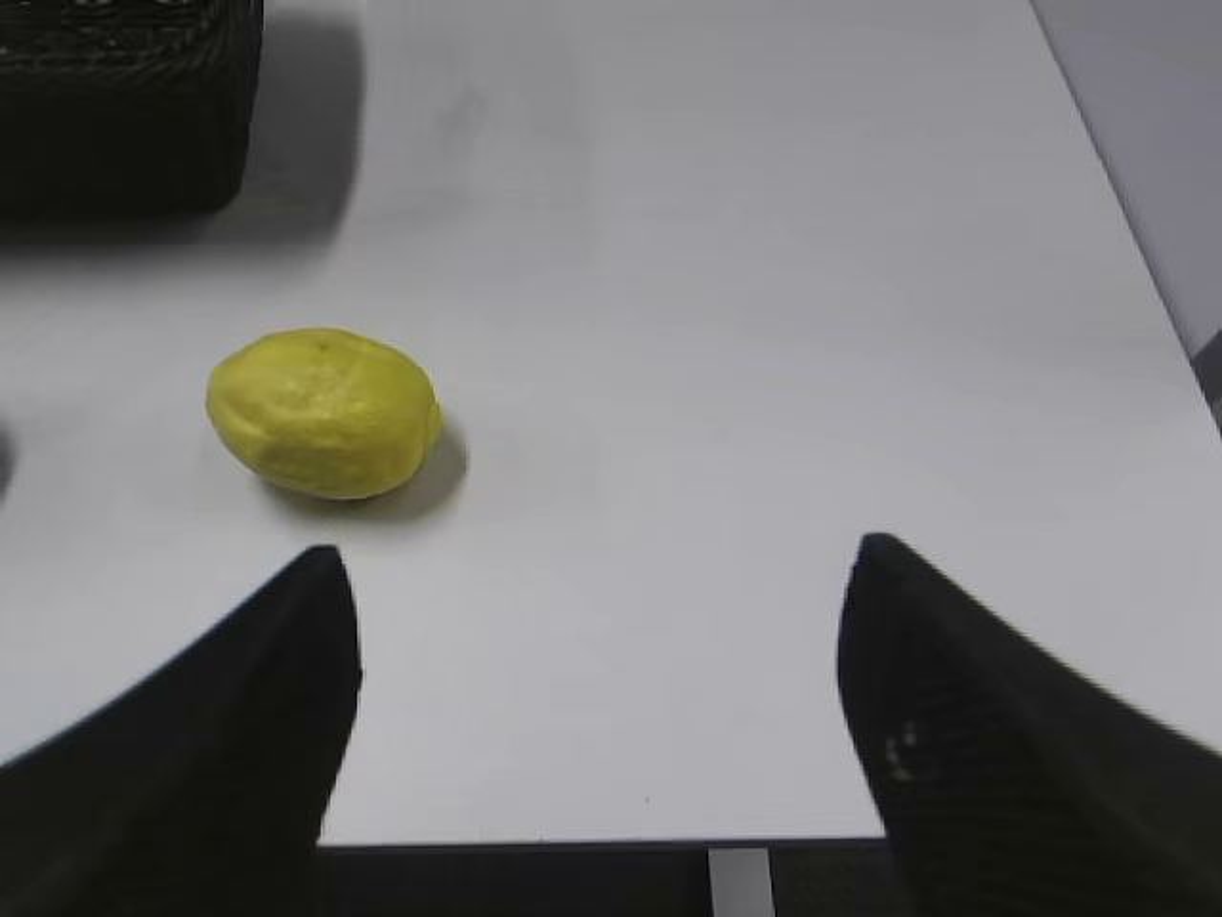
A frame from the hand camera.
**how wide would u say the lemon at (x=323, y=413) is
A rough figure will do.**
Roughly 0.08 meters.

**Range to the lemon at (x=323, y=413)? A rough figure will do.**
Roughly 0.34 meters.

